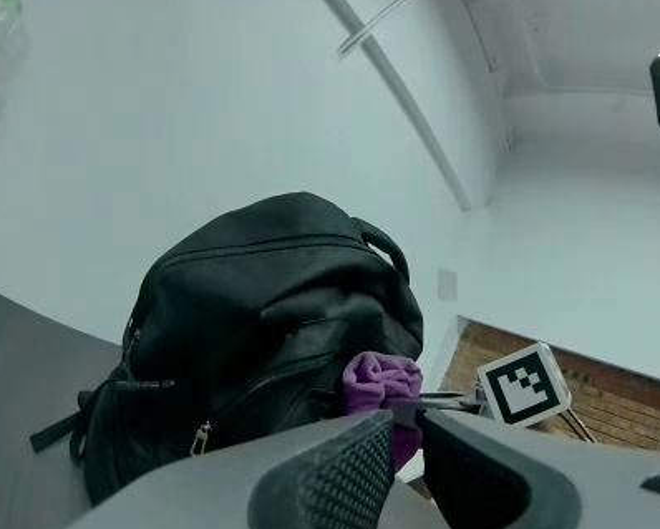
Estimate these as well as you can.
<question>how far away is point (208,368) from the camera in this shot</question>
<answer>195 mm.</answer>
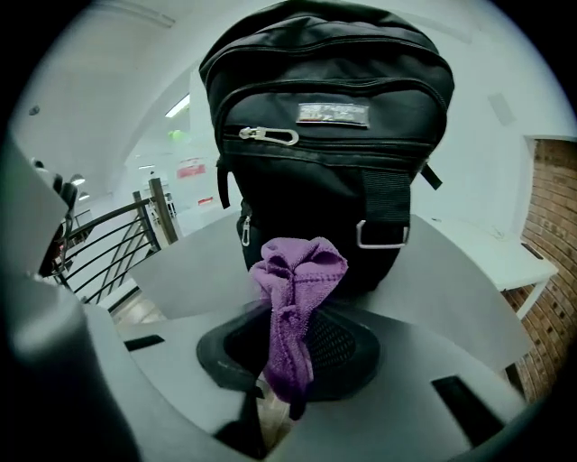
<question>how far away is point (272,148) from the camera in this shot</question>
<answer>105 mm.</answer>
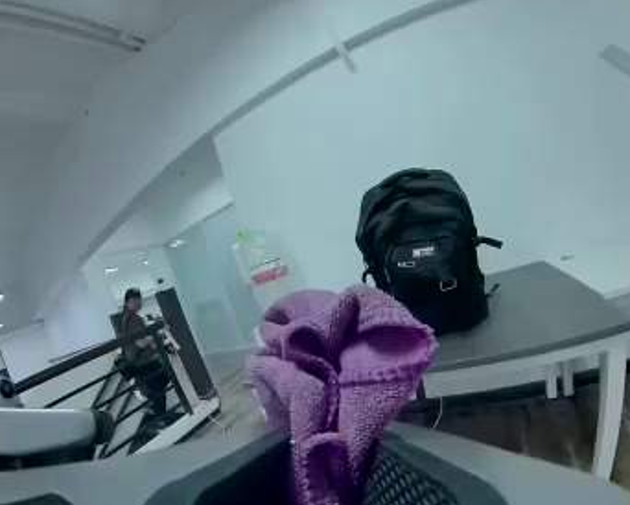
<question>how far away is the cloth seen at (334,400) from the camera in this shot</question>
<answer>89 mm.</answer>
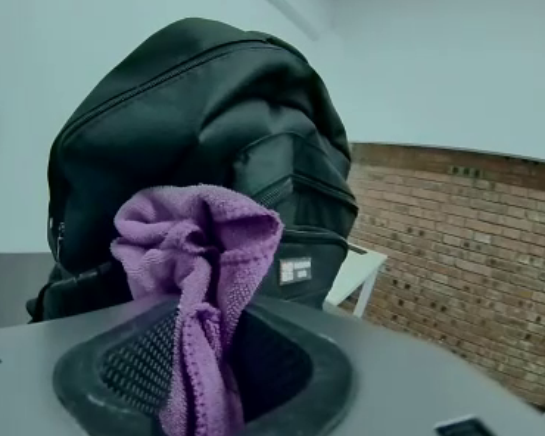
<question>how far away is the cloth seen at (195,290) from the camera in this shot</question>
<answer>94 mm.</answer>
